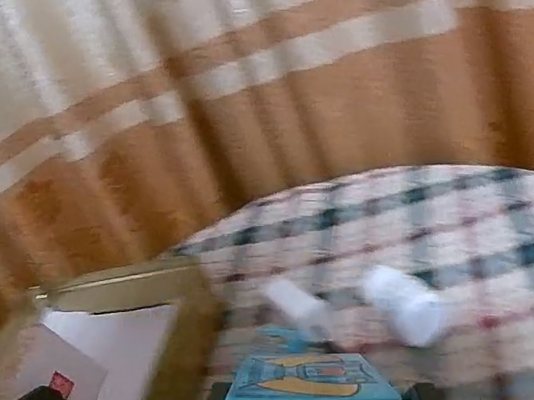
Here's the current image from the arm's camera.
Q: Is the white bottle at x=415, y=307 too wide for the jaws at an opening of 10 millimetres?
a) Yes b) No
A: a
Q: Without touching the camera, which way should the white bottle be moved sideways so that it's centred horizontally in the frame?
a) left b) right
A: a
